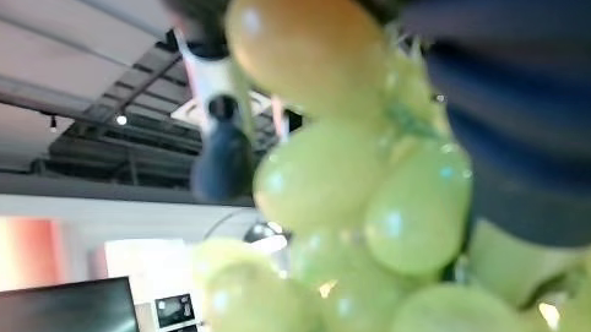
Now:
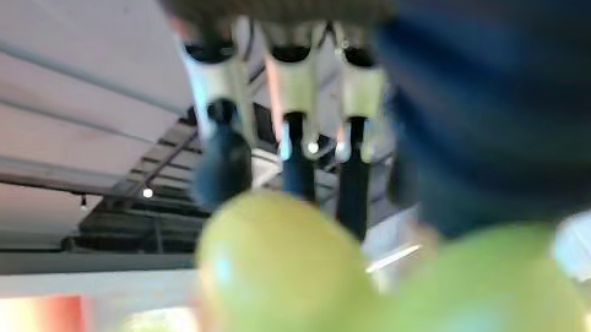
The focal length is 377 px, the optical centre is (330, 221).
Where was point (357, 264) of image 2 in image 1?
moved
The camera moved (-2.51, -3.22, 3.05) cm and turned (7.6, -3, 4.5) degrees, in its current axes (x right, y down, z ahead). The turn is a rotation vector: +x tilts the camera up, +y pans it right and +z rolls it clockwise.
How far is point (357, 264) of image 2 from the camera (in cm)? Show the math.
Match in image 1: it moved, so can't triangulate
Depth: about 8.3 cm
